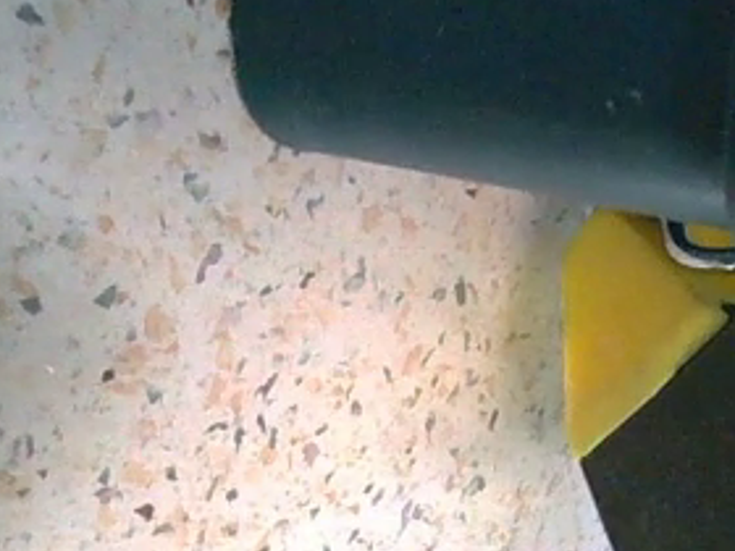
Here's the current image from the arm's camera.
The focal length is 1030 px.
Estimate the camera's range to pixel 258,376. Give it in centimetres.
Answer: 13.2 cm
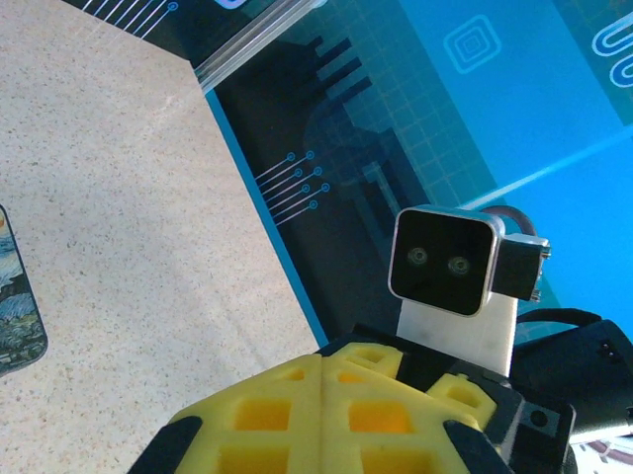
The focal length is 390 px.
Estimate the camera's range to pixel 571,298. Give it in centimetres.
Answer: 61.3 cm
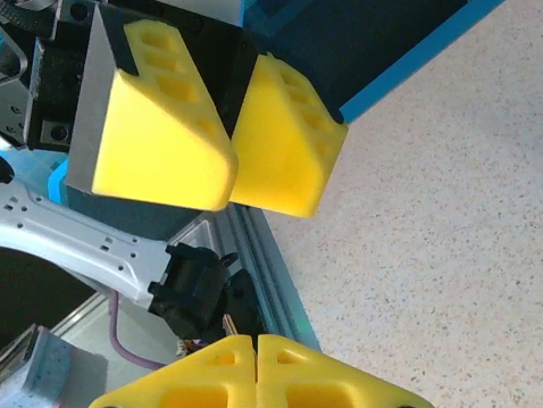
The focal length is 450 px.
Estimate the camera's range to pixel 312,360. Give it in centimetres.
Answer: 7.9 cm
